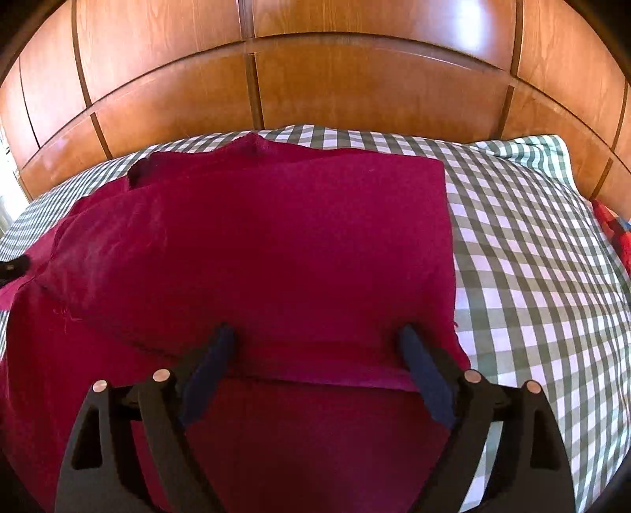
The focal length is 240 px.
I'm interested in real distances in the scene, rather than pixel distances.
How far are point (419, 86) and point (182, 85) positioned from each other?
0.352 meters

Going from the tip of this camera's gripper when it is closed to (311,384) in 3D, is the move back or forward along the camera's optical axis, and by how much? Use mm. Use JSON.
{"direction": "back", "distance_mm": 34}

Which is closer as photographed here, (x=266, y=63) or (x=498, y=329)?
(x=498, y=329)

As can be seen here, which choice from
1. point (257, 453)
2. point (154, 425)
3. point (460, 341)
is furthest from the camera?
point (460, 341)

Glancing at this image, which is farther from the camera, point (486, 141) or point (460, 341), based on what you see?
point (486, 141)

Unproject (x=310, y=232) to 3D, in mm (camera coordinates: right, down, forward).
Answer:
(-2, -16, 129)

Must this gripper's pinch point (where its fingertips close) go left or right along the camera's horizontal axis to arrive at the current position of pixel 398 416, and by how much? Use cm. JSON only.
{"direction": "right", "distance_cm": 3.5}

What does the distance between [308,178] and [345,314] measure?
0.086 meters

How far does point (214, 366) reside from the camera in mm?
82

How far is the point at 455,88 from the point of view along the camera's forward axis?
234 mm

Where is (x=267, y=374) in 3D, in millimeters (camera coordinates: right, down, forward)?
(-20, 47, 95)

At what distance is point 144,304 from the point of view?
0.108 metres

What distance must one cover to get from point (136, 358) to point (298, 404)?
0.283ft

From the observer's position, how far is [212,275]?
118 millimetres

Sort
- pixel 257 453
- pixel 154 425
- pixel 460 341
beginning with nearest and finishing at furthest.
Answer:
pixel 154 425 < pixel 257 453 < pixel 460 341

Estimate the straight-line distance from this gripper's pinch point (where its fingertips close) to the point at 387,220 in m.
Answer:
0.072

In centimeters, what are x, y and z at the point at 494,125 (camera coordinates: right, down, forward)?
(28.4, -21.8, 26.0)

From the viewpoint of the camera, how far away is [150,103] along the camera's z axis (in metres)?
0.278

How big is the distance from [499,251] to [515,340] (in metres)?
0.078

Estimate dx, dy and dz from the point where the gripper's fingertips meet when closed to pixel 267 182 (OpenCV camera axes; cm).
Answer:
(-3.1, -8.8, 1.7)

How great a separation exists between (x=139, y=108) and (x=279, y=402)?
0.484 meters

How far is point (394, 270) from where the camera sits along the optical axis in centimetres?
11.8

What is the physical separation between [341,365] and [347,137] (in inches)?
8.96

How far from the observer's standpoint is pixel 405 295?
0.370ft

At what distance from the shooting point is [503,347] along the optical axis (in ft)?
0.340

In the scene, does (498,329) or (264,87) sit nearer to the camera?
(498,329)

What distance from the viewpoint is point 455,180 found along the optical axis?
0.203 m
